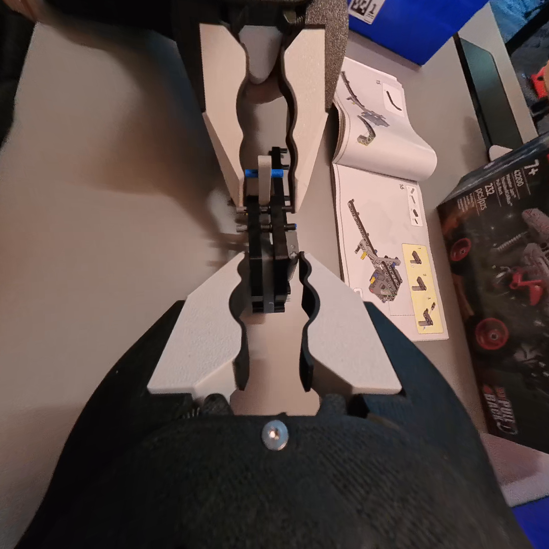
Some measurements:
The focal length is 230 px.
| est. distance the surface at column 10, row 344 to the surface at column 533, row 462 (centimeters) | 48.1 |
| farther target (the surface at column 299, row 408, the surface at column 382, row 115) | surface at column 382, row 115 |
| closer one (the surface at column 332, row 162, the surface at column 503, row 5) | surface at column 332, row 162 |
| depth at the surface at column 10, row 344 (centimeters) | 14.3 |
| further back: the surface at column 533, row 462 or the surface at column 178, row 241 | surface at column 533, row 462 |
